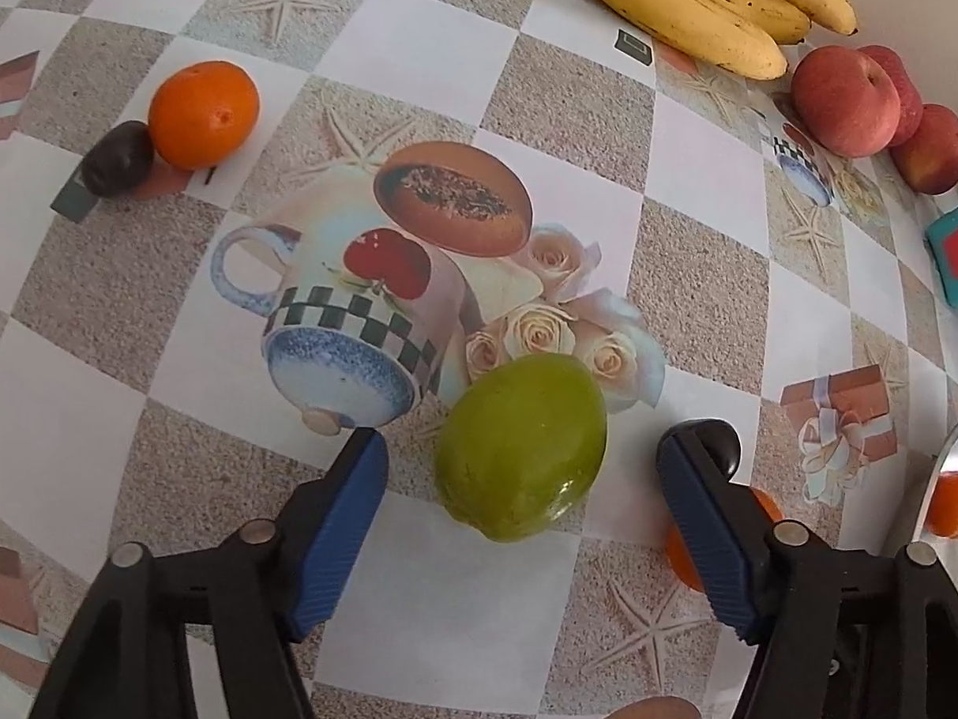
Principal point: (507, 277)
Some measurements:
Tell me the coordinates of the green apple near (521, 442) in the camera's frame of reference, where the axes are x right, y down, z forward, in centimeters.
(0.1, 3.0, 10.3)
